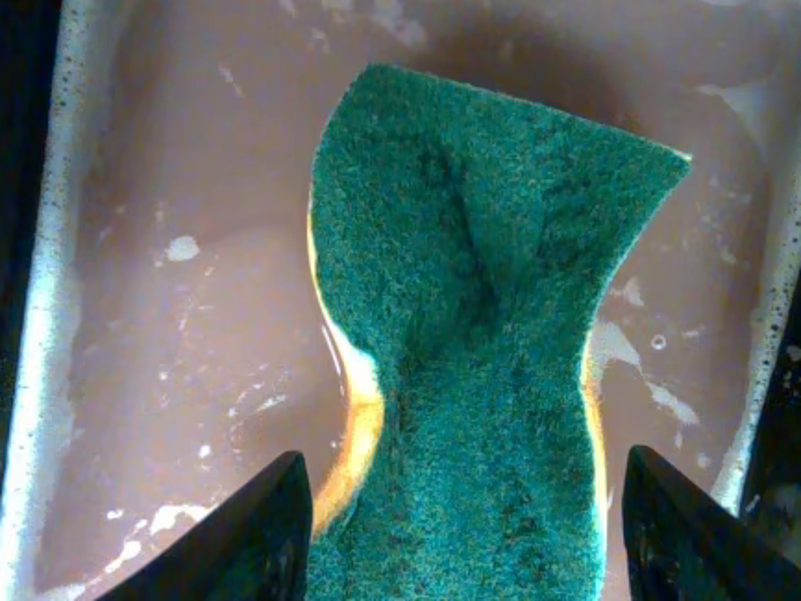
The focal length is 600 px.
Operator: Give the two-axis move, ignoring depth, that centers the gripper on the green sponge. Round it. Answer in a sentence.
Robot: 0.00 meters to the right and 0.04 meters up should do it.
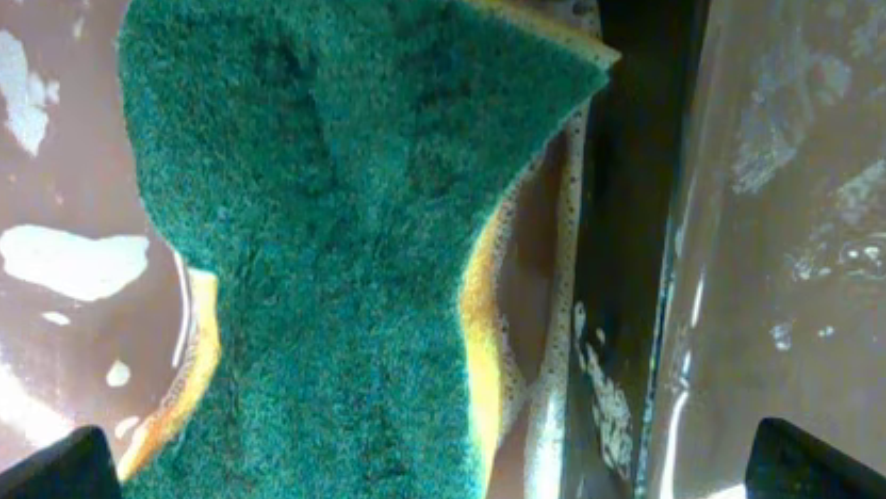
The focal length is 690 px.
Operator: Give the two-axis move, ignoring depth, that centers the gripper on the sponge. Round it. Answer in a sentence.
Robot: 0.01 meters to the left and 0.05 meters up should do it.
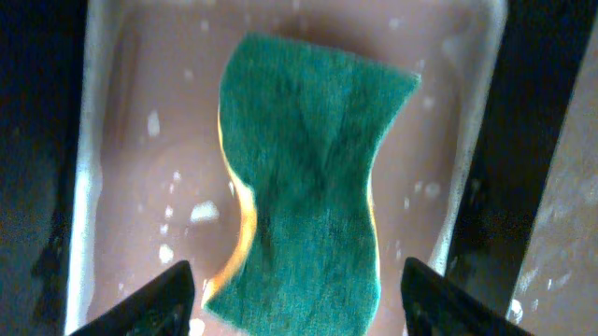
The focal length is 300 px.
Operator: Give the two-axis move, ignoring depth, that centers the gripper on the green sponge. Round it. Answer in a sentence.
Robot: 0.01 meters to the right and 0.05 meters up should do it.
